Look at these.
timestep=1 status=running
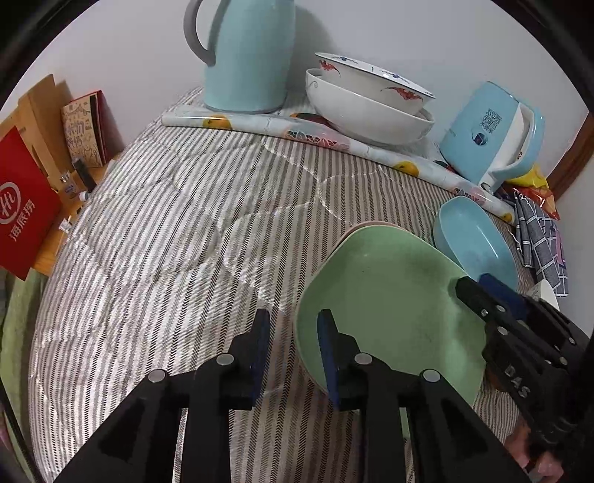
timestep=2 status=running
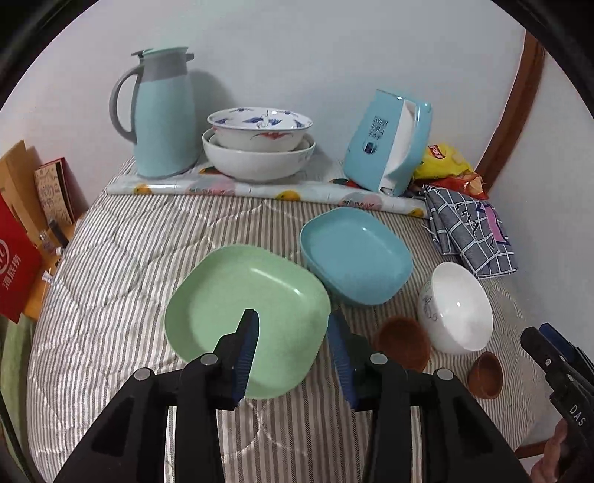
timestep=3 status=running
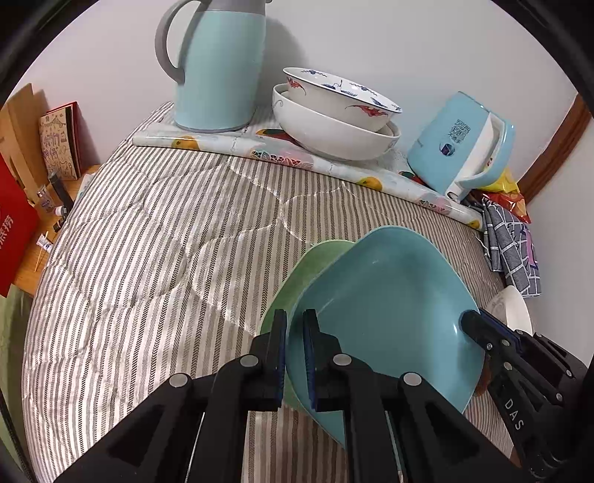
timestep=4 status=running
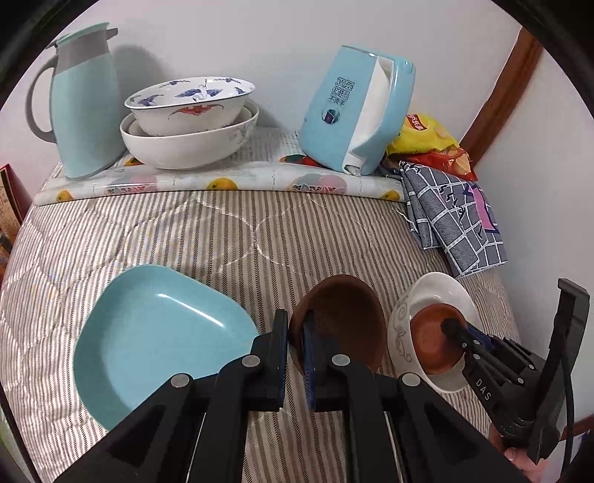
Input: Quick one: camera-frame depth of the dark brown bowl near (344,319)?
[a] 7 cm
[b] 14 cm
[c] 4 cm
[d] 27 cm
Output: [b]
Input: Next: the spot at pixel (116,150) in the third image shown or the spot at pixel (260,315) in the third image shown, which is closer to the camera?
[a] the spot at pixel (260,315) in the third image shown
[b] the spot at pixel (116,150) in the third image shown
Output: [a]
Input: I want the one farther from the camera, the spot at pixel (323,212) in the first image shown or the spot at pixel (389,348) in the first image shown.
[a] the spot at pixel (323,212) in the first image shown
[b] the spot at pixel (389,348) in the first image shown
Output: [a]
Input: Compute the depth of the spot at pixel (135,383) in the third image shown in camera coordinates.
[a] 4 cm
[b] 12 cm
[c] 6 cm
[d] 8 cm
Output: [b]
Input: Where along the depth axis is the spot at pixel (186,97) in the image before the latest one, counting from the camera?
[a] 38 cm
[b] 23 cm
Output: [b]
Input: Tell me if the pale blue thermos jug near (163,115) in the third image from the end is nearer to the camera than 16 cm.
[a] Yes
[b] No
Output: [b]
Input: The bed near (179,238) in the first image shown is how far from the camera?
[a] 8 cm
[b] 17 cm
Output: [b]
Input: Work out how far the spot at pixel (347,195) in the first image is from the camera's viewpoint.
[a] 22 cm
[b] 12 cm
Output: [a]
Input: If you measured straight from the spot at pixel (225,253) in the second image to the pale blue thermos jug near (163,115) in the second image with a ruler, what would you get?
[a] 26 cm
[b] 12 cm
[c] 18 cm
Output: [a]
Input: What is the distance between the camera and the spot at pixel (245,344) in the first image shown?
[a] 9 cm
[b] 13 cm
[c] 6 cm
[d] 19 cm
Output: [a]
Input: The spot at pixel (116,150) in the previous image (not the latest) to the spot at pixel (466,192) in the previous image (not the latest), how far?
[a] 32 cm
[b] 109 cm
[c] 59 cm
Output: [c]
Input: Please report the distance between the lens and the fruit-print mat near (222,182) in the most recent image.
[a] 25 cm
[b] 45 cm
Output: [a]
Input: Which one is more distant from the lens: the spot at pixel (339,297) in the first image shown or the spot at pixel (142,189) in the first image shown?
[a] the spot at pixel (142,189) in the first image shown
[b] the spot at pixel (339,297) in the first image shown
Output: [a]
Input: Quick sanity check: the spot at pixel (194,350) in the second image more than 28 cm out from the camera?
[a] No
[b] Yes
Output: [a]
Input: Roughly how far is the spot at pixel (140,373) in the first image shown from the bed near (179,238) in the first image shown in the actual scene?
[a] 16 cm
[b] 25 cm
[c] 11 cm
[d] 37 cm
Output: [c]
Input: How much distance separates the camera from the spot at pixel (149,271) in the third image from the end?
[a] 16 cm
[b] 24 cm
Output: [b]
